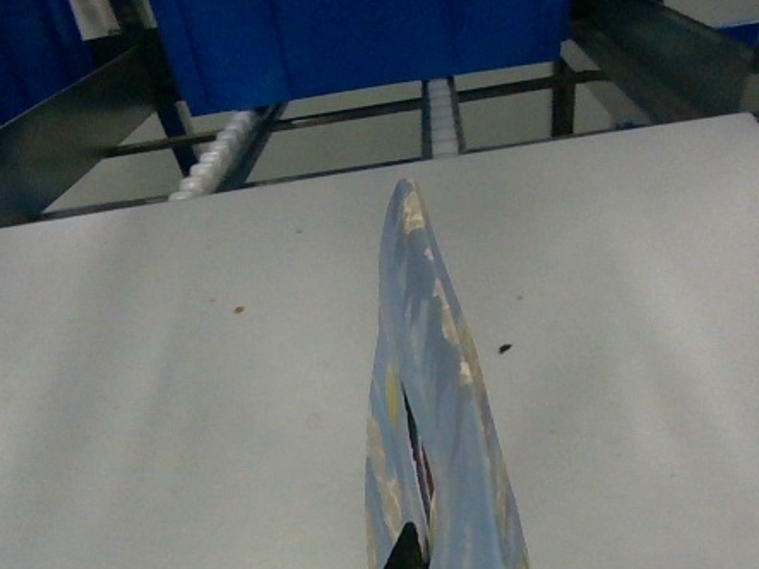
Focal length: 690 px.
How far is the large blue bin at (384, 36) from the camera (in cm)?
76.9
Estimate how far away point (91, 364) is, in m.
0.337
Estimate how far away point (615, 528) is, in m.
0.223
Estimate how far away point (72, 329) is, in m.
0.359
